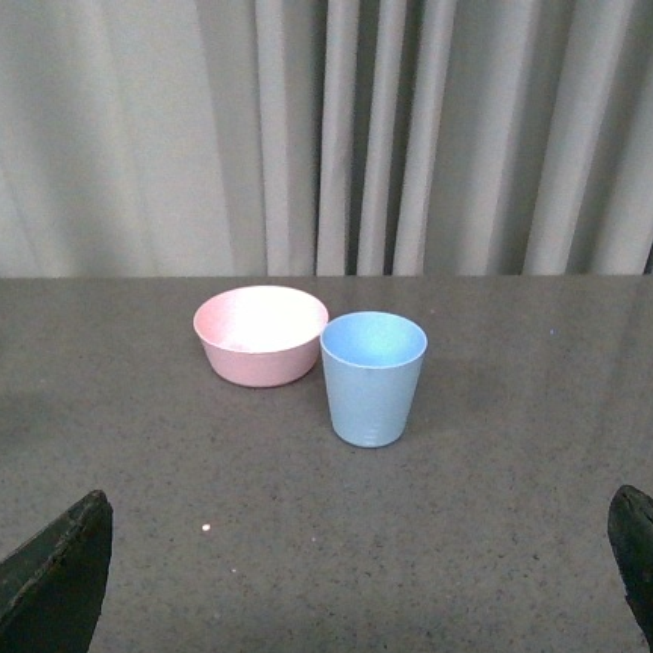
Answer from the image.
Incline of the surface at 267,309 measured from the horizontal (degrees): 58°
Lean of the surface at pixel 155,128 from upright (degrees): 5°
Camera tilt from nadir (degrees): 61°
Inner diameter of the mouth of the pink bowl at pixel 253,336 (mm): 114 mm
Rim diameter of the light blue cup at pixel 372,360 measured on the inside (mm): 70 mm
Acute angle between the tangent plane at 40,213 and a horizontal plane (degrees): 86°
